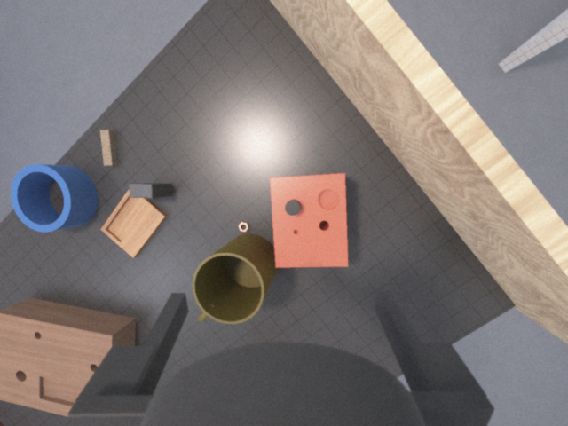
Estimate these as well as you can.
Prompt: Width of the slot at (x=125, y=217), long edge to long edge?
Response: Around 31mm.

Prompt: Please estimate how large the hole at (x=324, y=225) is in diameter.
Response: Around 12mm.

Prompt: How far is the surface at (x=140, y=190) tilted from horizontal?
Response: Around 0°.

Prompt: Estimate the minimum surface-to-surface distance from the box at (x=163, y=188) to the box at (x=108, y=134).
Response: Around 59mm.

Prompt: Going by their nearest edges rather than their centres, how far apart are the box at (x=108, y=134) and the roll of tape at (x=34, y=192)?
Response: Around 39mm.

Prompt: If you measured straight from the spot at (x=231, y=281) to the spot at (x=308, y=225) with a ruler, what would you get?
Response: Around 162mm.

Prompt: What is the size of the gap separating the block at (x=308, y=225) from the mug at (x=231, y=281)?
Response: Around 11mm.

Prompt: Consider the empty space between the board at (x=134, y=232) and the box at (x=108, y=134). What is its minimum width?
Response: Around 40mm.

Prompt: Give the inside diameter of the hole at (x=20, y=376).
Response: Around 19mm.

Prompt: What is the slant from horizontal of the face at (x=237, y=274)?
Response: Around 1°.

